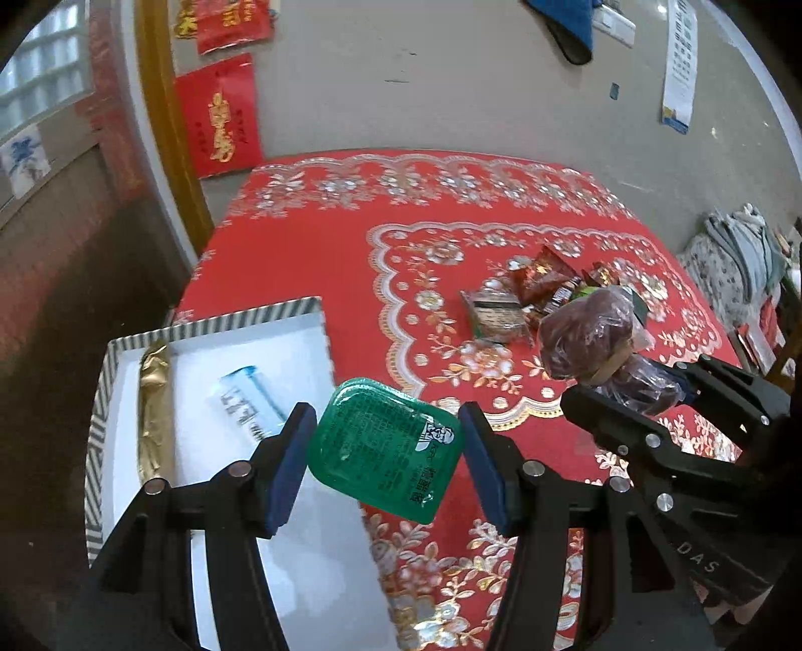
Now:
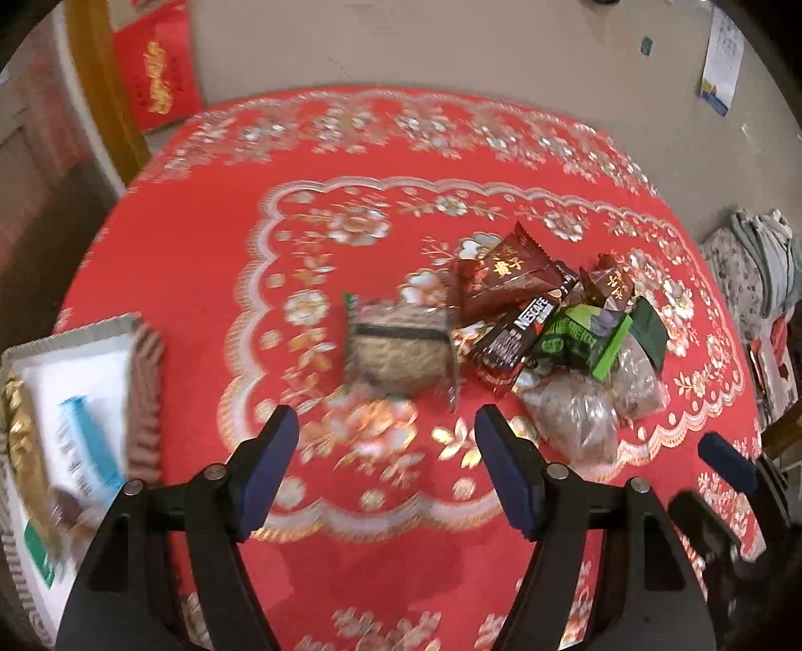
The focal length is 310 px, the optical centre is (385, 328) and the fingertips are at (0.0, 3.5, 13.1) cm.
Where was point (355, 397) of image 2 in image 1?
[476, 346]
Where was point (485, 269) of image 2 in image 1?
[532, 271]
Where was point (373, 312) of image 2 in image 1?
[478, 295]
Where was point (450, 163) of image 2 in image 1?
[486, 211]
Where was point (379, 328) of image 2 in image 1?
[486, 303]
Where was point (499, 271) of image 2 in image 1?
[540, 271]
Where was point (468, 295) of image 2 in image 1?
[524, 287]
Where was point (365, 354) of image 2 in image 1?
[482, 317]
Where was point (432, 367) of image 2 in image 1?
[520, 321]
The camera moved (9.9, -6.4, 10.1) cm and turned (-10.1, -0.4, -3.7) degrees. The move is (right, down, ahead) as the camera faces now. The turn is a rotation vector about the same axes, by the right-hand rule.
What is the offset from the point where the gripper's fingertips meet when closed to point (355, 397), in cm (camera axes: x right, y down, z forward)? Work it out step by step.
Same point in image 1: (476, 346)
Lens distortion: small
Corrected for the turn = (476, 346) rotated by (10.1, 0.4, 3.7) degrees = (479, 297)
Disparity in x = 479 − 355 = 124 px
Pixels from centre = 479 − 385 = 94 px
Depth = (focal length × move right − pixels from centre × move ahead) ÷ disparity = (310 × 9.9 − 94 × 10.1) ÷ 124 = (3069 − 949.4) ÷ 124 = 2119.6 ÷ 124 = 17.1 cm
Right of the camera = (x − centre x) × depth ÷ focal length = (355 − 385) × 17.1 ÷ 310 = -1.7 cm
Down from the camera = (y − centre y) × depth ÷ focal length = (397 − 328) × 17.1 ÷ 310 = 3.8 cm
From the fingertips = (right, down, depth) − fingertips = (-1.7, 3.8, 17.1) − (0.0, 3.5, 13.1) = (-1.7, 0.3, 4.0) cm
Between the fingers? no
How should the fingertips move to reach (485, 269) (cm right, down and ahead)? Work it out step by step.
Same point in image 1: (532, 271)
Lens distortion: too large to triangulate
Depth ≈ 17.5 cm
Right of the camera ≈ 5.9 cm
Down from the camera ≈ -3.5 cm
From the fingertips = (right, down, depth) − fingertips = (5.9, -3.5, 17.5) − (0.0, 3.5, 13.1) = (5.9, -7.0, 4.4) cm
Between the fingers? no
